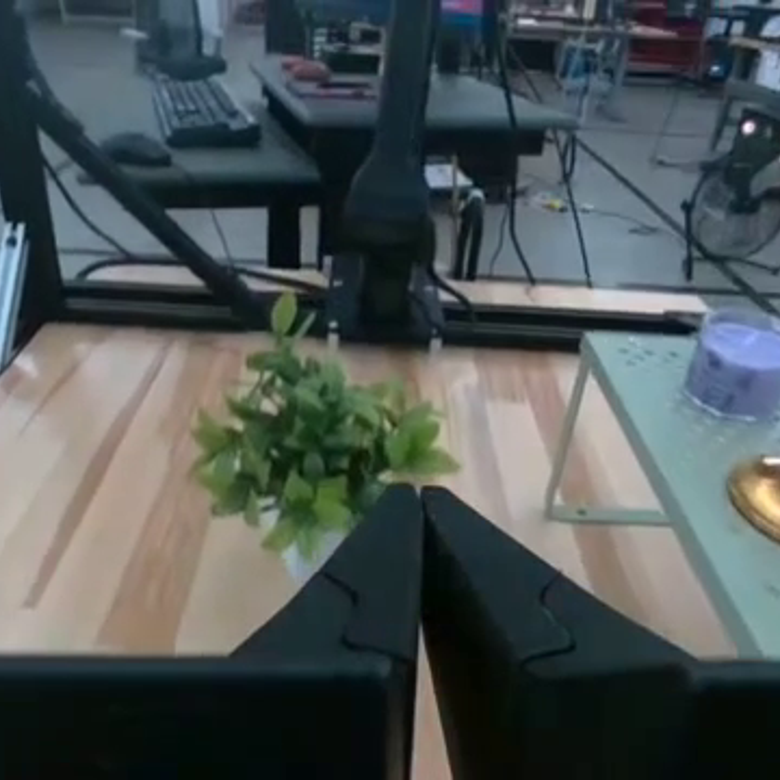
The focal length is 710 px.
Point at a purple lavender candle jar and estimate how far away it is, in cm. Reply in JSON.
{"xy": [748, 354], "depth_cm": 36.3}
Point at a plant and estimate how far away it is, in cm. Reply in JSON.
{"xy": [323, 434], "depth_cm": 39.3}
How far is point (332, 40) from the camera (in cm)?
146.6
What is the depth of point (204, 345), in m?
0.73
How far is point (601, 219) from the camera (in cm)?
364.5
